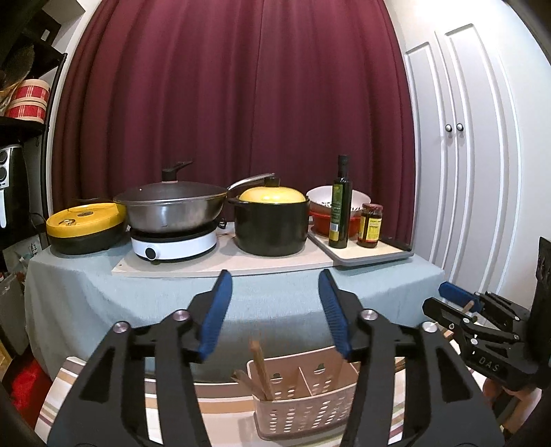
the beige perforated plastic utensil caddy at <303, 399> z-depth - 0.15 m
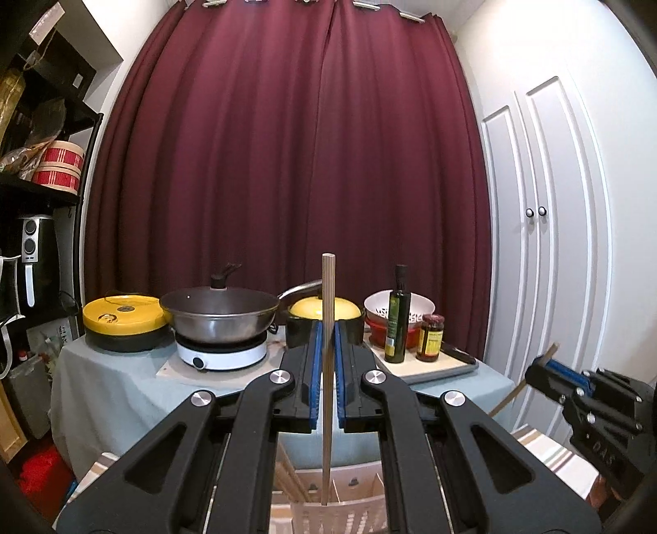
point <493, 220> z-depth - 0.99 m
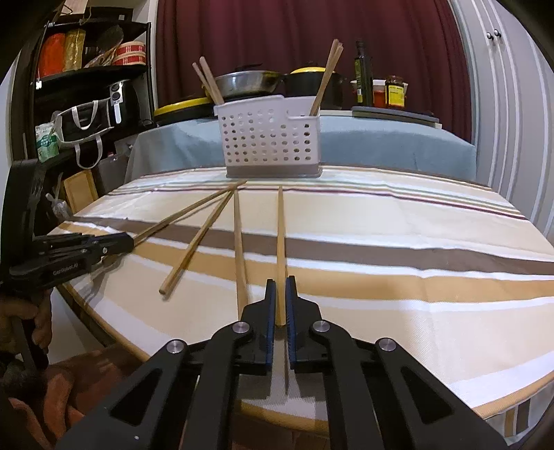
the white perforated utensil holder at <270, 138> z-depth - 0.33 m
